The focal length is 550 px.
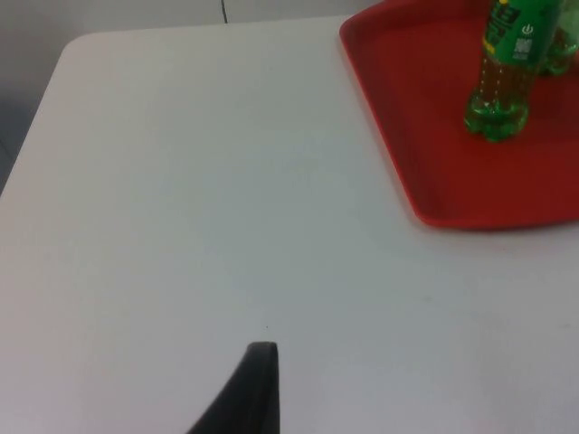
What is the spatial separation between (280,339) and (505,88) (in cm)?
30.7

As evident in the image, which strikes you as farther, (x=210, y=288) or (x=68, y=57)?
(x=68, y=57)

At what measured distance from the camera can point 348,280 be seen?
0.465m

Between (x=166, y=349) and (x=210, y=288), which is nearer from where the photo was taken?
(x=166, y=349)

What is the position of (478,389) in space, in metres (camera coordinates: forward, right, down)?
(0.400, 0.133, 0.116)

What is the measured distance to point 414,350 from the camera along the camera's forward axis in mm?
422

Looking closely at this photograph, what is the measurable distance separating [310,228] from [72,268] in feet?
0.698

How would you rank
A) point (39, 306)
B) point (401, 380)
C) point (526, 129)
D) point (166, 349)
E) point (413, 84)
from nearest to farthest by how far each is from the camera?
point (401, 380), point (166, 349), point (39, 306), point (526, 129), point (413, 84)

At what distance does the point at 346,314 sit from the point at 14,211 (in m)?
0.336

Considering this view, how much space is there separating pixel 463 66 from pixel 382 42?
0.105 meters

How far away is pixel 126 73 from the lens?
676 millimetres

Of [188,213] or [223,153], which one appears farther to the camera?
[223,153]

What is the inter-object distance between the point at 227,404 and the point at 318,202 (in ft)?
1.444

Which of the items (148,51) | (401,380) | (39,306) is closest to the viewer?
(401,380)

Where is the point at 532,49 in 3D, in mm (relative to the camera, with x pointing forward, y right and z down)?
(469, 201, -149)

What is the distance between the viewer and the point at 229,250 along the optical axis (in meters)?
0.493

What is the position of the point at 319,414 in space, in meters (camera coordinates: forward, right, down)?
(0.395, 0.019, 0.133)

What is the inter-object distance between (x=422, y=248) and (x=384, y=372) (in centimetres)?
12.2

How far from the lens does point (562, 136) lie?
0.560 meters

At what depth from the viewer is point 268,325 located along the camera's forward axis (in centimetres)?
44.2

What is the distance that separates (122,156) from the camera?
58.1 centimetres

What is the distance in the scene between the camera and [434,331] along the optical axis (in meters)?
0.431

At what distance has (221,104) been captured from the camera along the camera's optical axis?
24.71 inches
